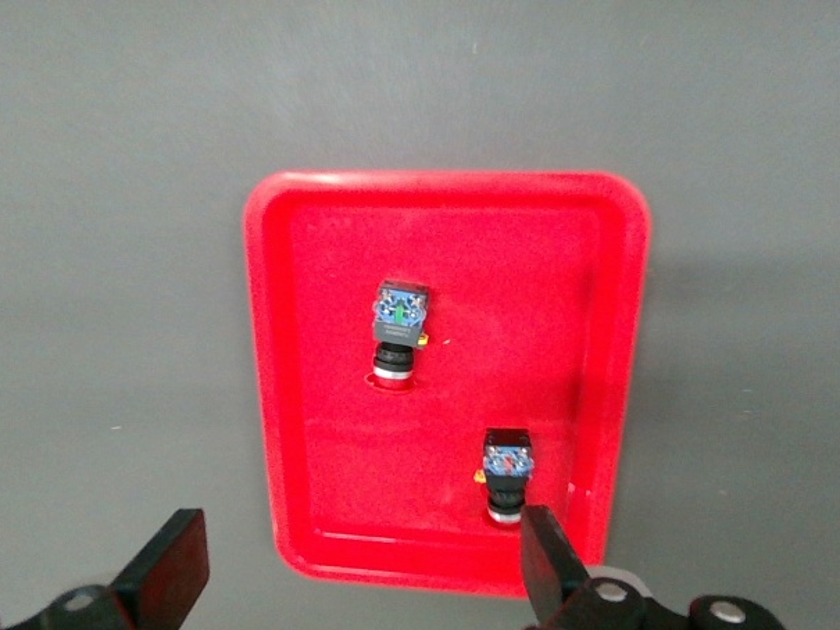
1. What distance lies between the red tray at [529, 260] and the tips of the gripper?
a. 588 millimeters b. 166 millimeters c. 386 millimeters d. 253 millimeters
d. 253 millimeters
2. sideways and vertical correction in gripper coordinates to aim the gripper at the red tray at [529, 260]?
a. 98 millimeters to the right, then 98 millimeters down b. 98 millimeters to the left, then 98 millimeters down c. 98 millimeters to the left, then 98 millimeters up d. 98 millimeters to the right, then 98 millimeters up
d. 98 millimeters to the right, then 98 millimeters up
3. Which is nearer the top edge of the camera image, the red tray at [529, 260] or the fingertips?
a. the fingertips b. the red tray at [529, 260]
b. the red tray at [529, 260]
